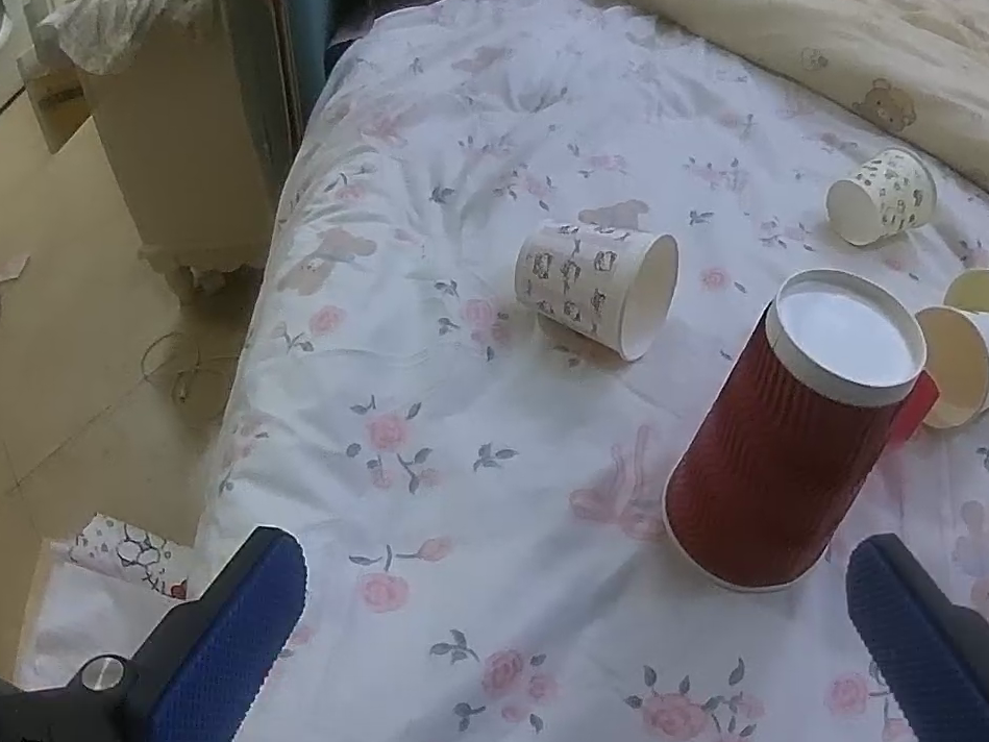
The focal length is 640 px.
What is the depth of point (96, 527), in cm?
54.9
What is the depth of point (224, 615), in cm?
7.9
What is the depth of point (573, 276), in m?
0.33
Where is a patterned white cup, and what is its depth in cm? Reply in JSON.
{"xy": [601, 283], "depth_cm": 32.2}
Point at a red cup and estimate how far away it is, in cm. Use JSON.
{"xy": [821, 387], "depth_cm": 19.8}
